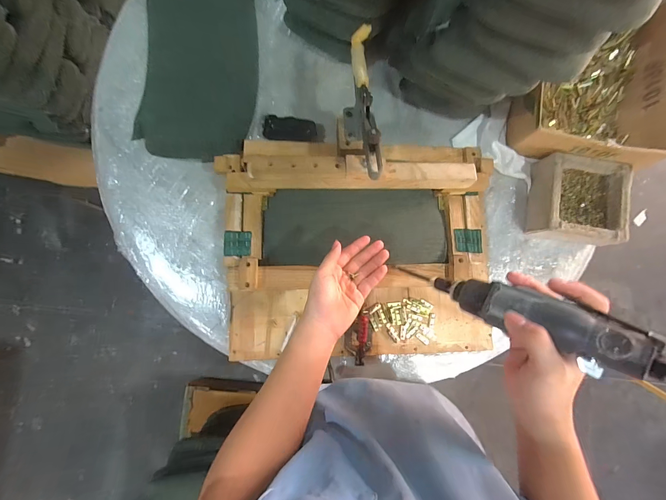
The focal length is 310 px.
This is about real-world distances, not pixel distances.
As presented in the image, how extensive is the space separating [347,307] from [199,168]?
0.441 meters

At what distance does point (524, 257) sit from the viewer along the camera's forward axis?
0.684 metres

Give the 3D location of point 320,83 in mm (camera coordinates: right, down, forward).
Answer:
(-29, -375, 694)

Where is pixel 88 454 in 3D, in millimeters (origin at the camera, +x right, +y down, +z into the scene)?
(-1149, 960, 1442)

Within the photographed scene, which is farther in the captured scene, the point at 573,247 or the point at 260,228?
the point at 573,247

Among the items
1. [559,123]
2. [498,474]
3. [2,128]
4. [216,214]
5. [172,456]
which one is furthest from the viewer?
[2,128]

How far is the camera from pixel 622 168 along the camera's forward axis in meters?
0.640

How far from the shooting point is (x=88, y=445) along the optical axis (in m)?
1.452

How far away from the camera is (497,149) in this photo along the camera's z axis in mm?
673

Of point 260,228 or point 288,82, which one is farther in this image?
point 288,82

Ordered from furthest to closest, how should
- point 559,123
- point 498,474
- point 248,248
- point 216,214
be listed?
point 559,123
point 216,214
point 248,248
point 498,474

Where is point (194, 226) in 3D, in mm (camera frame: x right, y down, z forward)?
(-289, -49, 644)

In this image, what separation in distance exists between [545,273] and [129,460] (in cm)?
193.8

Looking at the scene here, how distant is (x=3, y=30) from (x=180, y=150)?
73.7cm

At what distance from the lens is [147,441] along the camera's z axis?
4.817 feet

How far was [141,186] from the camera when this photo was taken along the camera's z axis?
25.14 inches

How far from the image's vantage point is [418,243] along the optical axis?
612mm

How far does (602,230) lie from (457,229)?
0.974 feet

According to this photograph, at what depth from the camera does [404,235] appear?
1.994ft

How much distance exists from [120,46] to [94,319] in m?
1.195

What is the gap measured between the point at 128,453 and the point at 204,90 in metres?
1.735

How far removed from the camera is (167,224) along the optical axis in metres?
0.641
